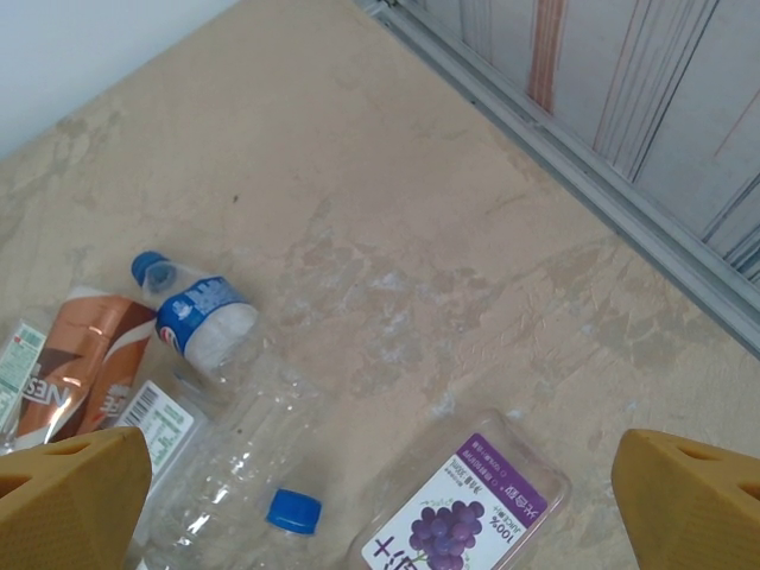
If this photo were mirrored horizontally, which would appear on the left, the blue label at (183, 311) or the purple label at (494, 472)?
the purple label
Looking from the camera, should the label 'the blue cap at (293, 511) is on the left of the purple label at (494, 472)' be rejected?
no
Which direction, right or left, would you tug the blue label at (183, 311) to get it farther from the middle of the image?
left
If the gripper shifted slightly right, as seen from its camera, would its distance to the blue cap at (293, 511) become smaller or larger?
larger
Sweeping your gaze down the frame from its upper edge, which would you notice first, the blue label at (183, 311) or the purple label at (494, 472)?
the blue label
